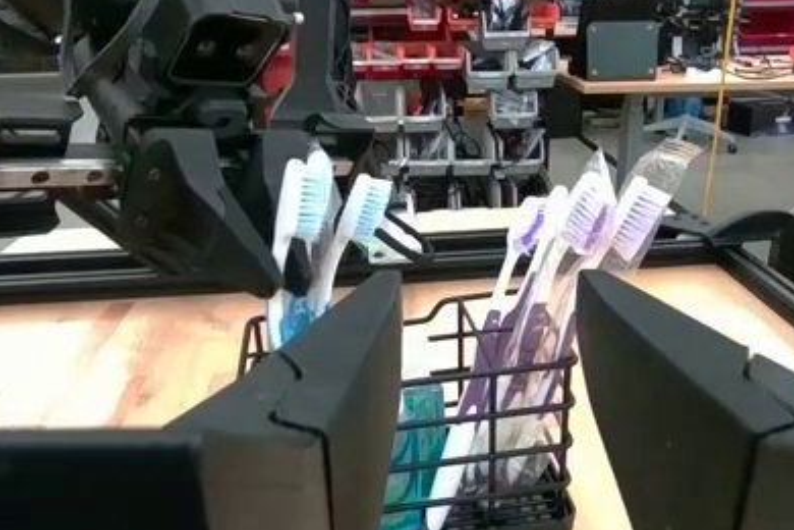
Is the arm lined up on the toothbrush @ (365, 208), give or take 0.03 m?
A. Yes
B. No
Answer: B
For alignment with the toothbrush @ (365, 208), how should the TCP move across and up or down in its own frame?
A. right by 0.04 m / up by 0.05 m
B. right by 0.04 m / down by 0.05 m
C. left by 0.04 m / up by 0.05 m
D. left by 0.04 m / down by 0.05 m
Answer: D
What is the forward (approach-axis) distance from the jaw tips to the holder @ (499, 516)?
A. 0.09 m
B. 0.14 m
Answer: B
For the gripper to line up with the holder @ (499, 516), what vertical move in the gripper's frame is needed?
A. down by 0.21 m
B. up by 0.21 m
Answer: A
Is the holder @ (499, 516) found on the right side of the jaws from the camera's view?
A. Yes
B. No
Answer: A
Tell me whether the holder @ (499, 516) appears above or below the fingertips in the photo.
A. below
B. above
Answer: A
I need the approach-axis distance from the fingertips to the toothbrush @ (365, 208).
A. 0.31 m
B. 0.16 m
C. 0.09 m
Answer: B
